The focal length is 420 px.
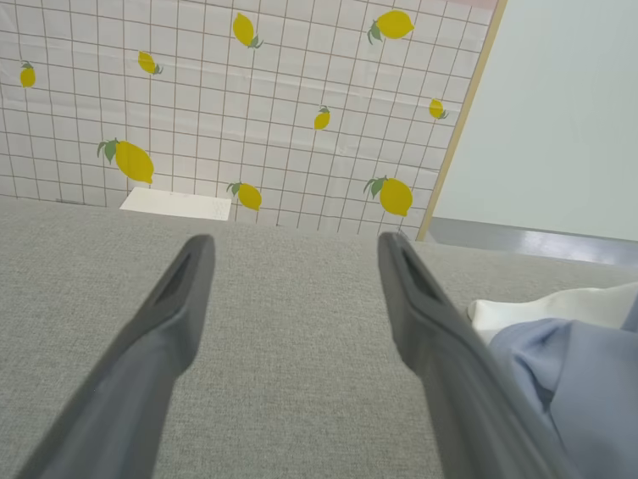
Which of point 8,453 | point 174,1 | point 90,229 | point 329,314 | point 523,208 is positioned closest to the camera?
point 8,453

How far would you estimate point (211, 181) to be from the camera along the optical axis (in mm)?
905

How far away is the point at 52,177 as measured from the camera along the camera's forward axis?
85.8 centimetres

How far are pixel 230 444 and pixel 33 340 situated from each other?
0.456ft

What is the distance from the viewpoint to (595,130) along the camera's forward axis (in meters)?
1.152

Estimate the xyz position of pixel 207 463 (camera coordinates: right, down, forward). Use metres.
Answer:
(-0.055, 0.109, 0.202)

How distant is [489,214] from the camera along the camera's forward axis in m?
1.259

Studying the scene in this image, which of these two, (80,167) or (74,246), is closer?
(74,246)

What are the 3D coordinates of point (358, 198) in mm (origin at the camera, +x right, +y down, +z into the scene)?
(90, -97, 973)

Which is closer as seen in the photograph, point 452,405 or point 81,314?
point 452,405

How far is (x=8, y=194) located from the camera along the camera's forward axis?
0.857m

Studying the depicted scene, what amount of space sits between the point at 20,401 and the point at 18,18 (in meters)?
0.798

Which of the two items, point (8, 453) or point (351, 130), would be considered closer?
point (8, 453)

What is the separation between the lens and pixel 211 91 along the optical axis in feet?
2.636

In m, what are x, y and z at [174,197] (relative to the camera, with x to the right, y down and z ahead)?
(-0.324, -0.096, 0.894)

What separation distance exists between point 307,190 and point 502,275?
22.57 inches

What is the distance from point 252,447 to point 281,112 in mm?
733

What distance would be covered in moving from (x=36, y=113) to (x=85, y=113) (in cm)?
10.2

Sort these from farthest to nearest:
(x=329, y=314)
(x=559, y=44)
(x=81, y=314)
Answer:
(x=559, y=44) > (x=329, y=314) > (x=81, y=314)

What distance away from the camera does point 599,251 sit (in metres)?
1.364

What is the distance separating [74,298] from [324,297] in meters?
0.184

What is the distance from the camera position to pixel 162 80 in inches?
30.70

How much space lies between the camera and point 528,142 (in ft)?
3.765
